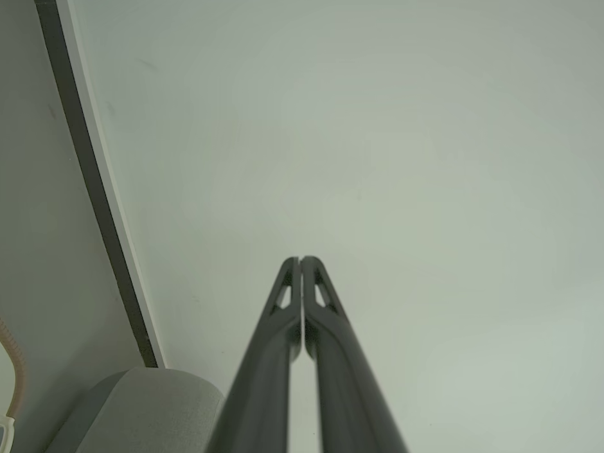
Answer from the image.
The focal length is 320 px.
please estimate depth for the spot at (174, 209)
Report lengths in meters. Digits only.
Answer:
0.714
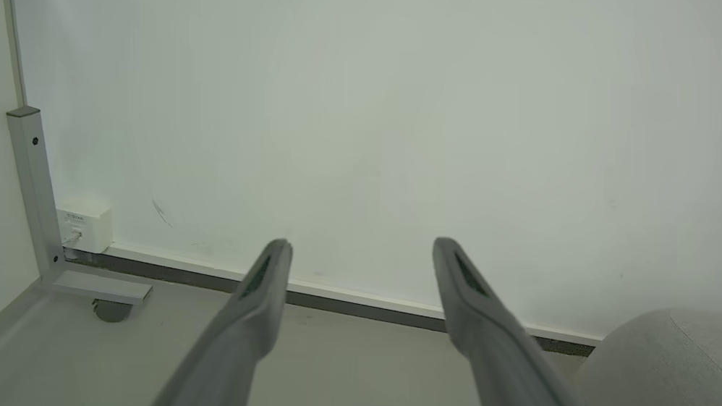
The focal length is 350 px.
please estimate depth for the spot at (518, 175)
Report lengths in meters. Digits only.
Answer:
0.688
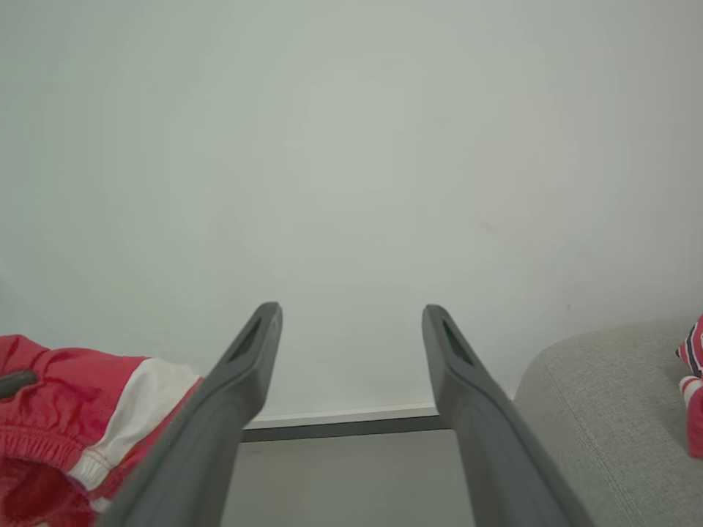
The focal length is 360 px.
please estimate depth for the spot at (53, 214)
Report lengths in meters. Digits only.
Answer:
0.729
